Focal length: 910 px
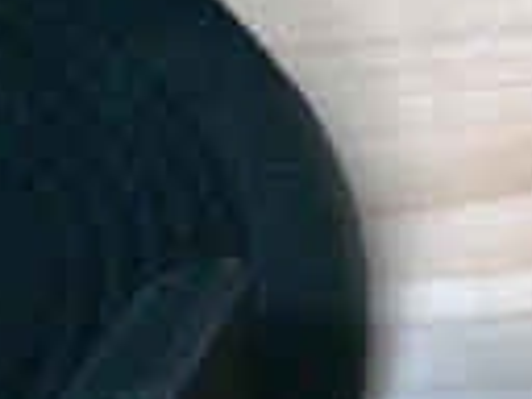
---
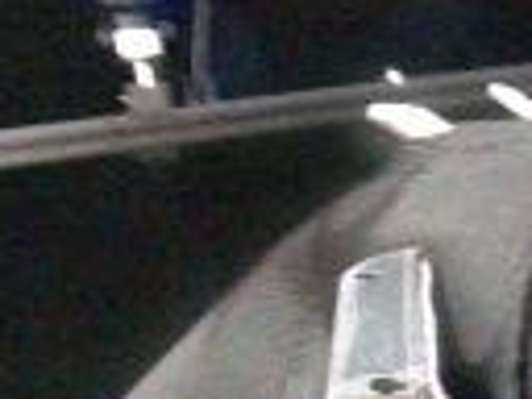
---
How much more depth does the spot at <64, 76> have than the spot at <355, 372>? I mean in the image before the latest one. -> 2.0 centimeters
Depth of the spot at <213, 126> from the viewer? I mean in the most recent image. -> 116.3 centimeters
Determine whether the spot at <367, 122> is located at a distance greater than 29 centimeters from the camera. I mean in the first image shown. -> nope
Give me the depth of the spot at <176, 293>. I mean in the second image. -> 125.1 centimeters
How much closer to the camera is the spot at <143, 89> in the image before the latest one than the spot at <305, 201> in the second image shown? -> 109.4 centimeters
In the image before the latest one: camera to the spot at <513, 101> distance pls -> 16.0 centimeters
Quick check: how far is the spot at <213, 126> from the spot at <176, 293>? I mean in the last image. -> 24.2 centimeters
